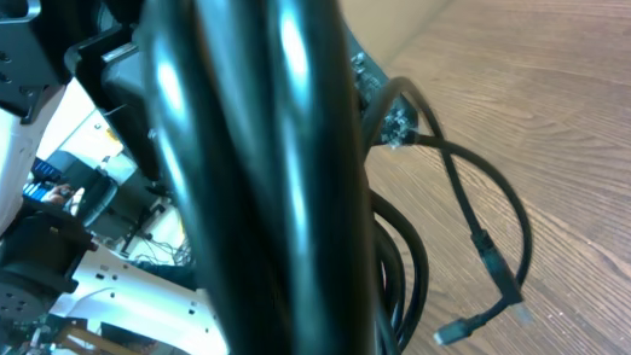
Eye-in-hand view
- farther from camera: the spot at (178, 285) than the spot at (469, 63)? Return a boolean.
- false
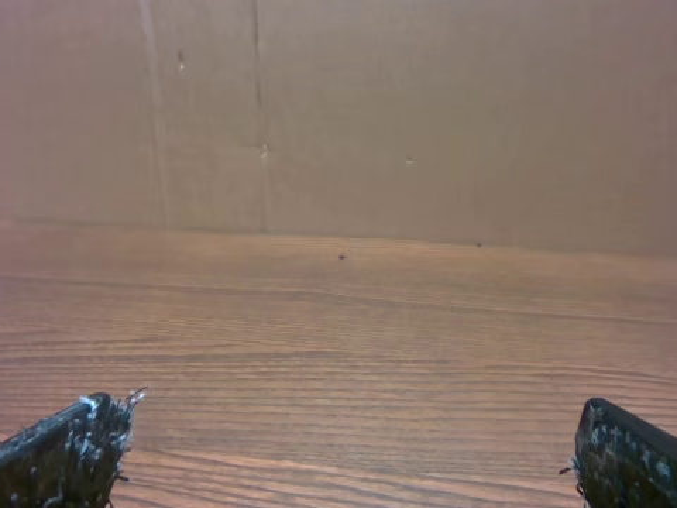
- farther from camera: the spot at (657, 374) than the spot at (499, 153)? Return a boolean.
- false
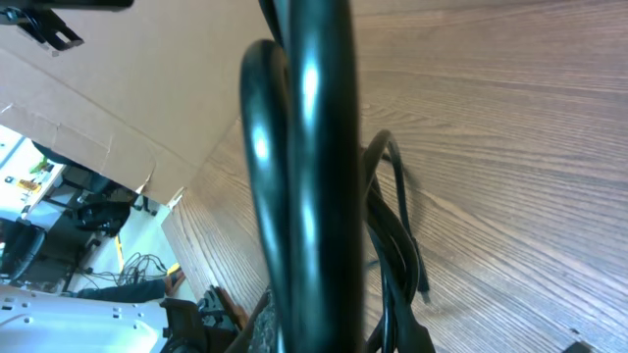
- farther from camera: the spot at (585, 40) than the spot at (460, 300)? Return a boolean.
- true
